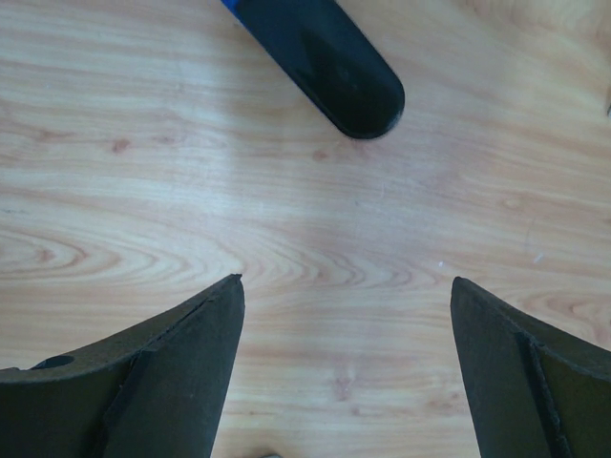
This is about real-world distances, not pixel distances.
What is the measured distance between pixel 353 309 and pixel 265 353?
0.07 m

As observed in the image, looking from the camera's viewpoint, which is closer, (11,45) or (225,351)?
(225,351)

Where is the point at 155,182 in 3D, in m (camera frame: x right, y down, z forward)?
(-0.075, -0.023, 0.218)

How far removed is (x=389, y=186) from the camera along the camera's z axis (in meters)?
0.22

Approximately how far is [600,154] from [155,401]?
0.25m

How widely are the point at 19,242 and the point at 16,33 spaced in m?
0.10

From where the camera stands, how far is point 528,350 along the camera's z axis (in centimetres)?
8.0

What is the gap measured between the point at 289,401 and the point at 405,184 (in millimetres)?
181

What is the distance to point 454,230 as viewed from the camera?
0.24m

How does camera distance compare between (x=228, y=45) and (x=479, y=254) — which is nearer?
(x=228, y=45)

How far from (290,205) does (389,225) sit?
2.28 inches

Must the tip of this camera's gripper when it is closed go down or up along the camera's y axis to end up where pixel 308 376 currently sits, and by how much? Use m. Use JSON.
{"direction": "down", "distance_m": 0.084}

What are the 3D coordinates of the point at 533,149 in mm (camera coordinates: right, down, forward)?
(125, -44, 214)

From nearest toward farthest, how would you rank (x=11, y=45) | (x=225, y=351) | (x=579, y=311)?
(x=225, y=351) < (x=11, y=45) < (x=579, y=311)

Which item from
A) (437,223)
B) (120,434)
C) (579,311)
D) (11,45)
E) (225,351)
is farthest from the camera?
(579,311)

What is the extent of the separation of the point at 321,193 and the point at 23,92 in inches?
5.57

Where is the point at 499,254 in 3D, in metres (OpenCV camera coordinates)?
(0.122, 0.016, 0.247)

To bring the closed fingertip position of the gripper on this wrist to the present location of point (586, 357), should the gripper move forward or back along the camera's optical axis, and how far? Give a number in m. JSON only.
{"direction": "back", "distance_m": 0.077}

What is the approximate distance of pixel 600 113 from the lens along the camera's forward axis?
0.674ft

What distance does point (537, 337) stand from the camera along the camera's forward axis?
0.275 feet

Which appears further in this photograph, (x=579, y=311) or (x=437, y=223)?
(x=579, y=311)

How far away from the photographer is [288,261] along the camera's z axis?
243 mm

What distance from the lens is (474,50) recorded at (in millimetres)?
190

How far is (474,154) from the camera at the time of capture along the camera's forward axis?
0.21 meters

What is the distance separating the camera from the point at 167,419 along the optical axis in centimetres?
8.9

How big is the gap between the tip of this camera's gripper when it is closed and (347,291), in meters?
0.11

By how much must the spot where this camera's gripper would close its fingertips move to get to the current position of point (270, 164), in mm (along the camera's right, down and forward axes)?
(-32, -52, 66)
